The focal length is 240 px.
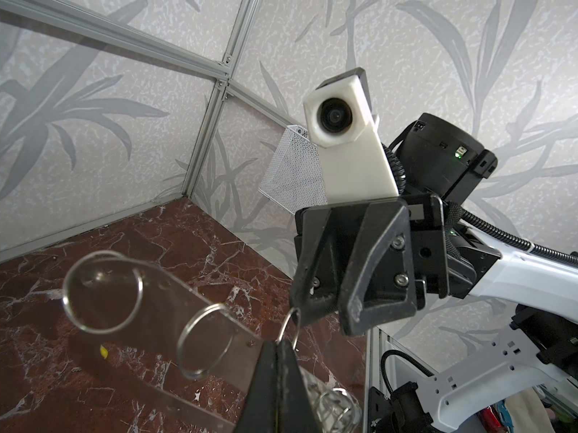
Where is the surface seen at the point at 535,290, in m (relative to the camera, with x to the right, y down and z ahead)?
(0.251, 0.071, 0.262)

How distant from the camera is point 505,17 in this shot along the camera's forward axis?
50.7 cm

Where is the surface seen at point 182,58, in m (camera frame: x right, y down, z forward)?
(-0.239, -0.330, 0.528)

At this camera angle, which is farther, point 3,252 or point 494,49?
point 494,49

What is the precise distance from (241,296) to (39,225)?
441mm

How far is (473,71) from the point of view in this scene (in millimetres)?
545

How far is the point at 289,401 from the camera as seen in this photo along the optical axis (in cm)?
6.5

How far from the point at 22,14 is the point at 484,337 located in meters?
1.104

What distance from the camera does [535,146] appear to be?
1.799ft

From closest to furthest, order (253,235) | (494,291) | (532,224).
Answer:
(494,291) → (532,224) → (253,235)

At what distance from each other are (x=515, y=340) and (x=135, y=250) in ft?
2.343

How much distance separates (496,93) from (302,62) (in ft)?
1.449

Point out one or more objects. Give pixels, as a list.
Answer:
- keyring (197, 320)

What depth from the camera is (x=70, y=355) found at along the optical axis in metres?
0.352

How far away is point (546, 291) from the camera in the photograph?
264mm

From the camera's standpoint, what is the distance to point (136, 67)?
0.469 m

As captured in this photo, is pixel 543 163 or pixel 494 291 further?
pixel 543 163

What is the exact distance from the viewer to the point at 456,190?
0.216 meters
